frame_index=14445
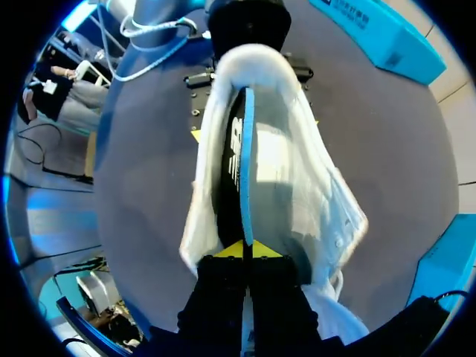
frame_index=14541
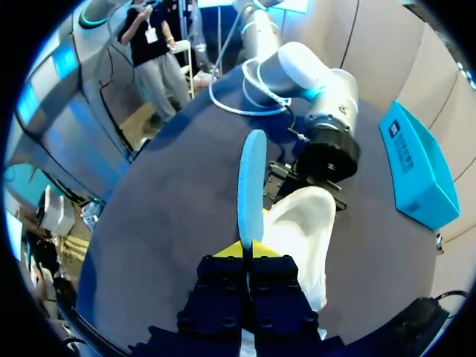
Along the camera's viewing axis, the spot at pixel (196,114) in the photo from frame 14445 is 129mm out.
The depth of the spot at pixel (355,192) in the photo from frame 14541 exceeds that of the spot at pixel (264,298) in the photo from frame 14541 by 220mm.
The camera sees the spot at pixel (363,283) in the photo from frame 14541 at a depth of 186mm.
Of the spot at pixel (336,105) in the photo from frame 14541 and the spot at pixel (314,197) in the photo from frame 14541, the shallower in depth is the spot at pixel (314,197) in the photo from frame 14541.
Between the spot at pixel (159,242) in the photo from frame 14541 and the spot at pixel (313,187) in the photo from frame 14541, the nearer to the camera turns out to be the spot at pixel (313,187) in the photo from frame 14541.
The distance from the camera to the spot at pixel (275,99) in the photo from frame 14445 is 103mm.
